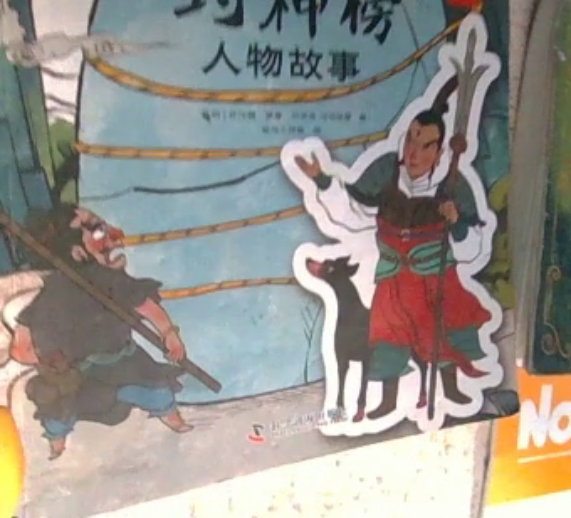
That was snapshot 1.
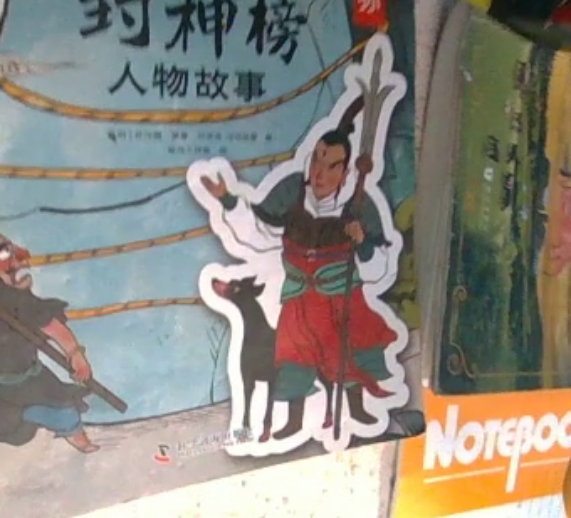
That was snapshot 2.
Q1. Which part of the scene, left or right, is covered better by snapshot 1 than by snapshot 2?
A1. left

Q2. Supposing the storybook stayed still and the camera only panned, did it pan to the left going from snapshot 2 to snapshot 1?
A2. yes

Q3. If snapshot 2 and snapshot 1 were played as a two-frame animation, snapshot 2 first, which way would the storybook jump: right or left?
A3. right

